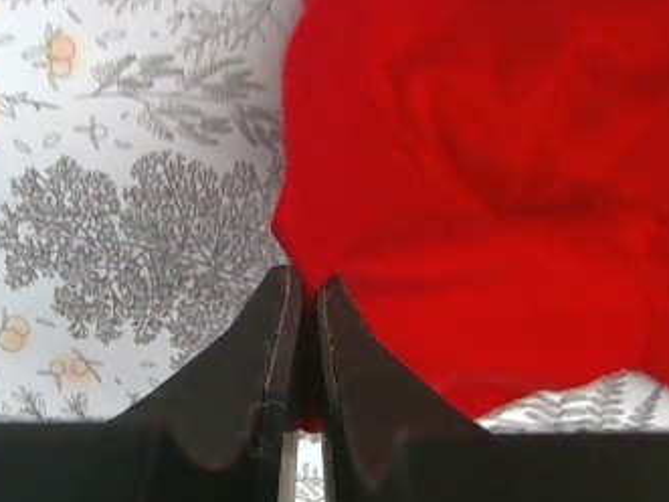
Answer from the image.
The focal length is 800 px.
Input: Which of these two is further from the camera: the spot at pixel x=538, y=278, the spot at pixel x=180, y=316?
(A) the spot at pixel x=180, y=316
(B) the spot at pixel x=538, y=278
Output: (A) the spot at pixel x=180, y=316
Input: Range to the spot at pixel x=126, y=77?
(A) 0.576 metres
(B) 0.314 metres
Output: (B) 0.314 metres
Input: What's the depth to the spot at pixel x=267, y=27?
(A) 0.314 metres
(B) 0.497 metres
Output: (A) 0.314 metres
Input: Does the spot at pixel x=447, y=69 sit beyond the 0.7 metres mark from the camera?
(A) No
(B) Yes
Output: (A) No
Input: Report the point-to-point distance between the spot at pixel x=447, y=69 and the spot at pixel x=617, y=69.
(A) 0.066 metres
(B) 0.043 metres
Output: (A) 0.066 metres
